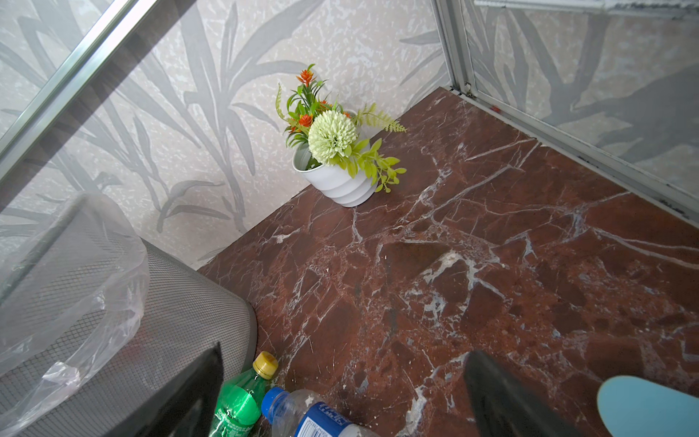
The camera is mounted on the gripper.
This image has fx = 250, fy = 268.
Q: Towing the blue-capped bottle located at (x=297, y=413) and the vase located at (x=348, y=190) away from the lens together, is the vase located at (x=348, y=190) the trailing one?
A: no
Q: If the green bottle located at (x=239, y=405)'s image x-coordinate (increasing rightward) were mistakenly reported using the vase located at (x=348, y=190)'s, would the value be too large or too small?
A: too large
Q: If the vase located at (x=348, y=190) and the green bottle located at (x=239, y=405) swapped places, which way would the vase located at (x=348, y=190) have to move across the image, right or left?
A: left
Q: Were the blue-capped bottle located at (x=297, y=413) moved across to the gripper's other side, would it appear right of the gripper in the image?
A: yes
